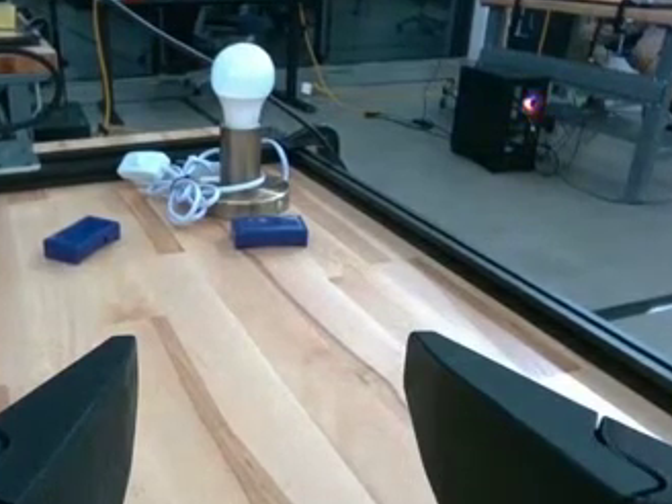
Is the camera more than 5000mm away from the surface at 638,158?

Nope

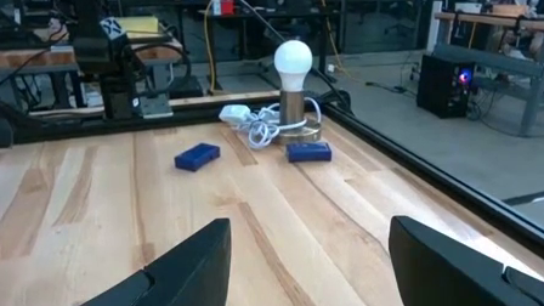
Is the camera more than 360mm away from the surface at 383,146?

Yep

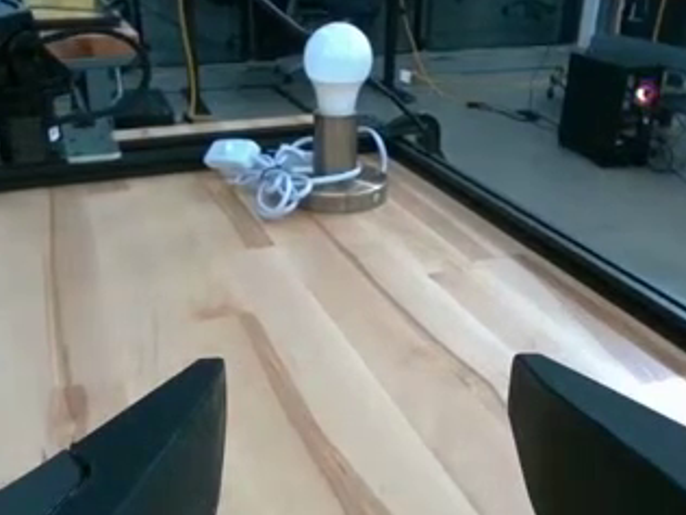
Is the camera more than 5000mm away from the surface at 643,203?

Nope

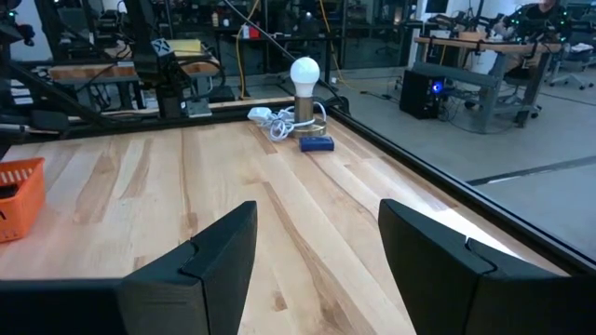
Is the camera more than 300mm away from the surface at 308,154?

Yep

